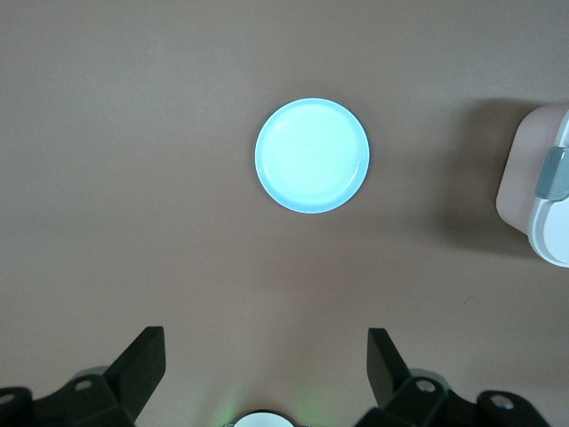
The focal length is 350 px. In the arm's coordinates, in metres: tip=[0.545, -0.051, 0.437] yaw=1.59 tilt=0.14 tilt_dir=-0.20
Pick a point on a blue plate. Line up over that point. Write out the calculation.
Blue plate: at (313, 147)
Going straight down, the gripper lands at: (288, 196)
Offset right in the image ≈ 0.043 m
Offset up in the image ≈ 0.081 m
Image right, in the arm's axes = (cos(yaw), sin(yaw)) = (cos(1.59), sin(1.59)) = (-0.019, 1.000)
Image up, in the arm's axes = (-sin(yaw), cos(yaw)) = (-1.000, -0.019)
Move = offset right × image right + offset up × image up = 0.043 × (-0.019, 1.000) + 0.081 × (-1.000, -0.019) = (-0.082, 0.041) m
Target = tip + move = (0.545, -0.051) + (-0.082, 0.041) = (0.463, -0.010) m
Length of the move = √((-0.082)² + 0.041²) = 0.092 m
Lined up before moving (within 0.02 m)? 0.092 ≥ 0.02, so no
